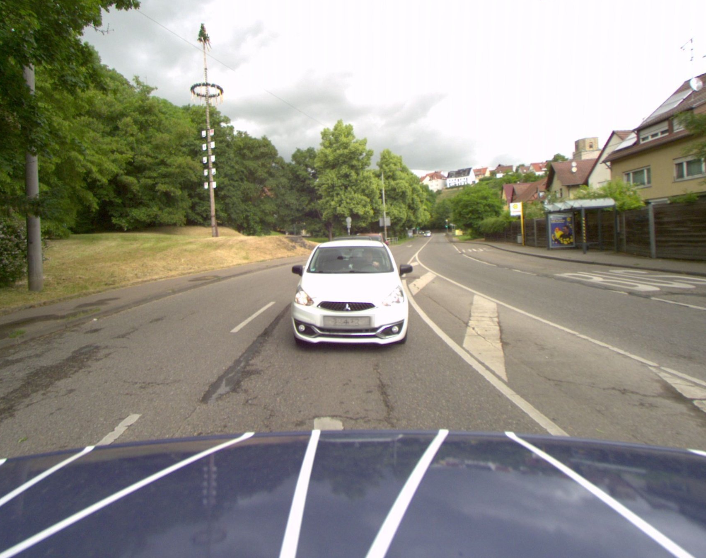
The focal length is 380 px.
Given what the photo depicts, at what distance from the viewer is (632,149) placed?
98.9 ft

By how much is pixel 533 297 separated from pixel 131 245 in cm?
2269

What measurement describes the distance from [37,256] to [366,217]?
120ft

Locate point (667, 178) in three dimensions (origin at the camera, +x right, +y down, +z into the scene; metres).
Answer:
(20.98, -6.95, 27.21)

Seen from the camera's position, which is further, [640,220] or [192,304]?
[640,220]

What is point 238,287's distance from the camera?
12.7 metres

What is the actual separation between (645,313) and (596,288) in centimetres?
344

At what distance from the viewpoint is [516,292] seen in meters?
10.9

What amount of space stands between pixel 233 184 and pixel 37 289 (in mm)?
39776

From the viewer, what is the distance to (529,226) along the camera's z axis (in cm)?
2997

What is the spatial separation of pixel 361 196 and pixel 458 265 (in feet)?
83.3

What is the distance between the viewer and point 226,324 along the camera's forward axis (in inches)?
291

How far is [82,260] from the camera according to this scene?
15831mm

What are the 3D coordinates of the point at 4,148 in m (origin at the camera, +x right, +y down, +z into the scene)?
(-6.41, -2.37, 6.11)

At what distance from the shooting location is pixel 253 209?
189 ft

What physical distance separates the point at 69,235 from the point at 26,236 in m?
15.9

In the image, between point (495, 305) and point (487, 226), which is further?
point (487, 226)

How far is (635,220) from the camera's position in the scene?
17.2 metres

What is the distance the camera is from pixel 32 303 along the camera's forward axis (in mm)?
8824

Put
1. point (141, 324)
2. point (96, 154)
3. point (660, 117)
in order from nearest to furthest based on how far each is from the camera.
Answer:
point (141, 324)
point (96, 154)
point (660, 117)

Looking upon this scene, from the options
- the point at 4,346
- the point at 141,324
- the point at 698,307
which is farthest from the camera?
the point at 698,307

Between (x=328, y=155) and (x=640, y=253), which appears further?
(x=328, y=155)

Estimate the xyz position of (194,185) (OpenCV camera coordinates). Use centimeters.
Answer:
(-1953, -1137, 4350)
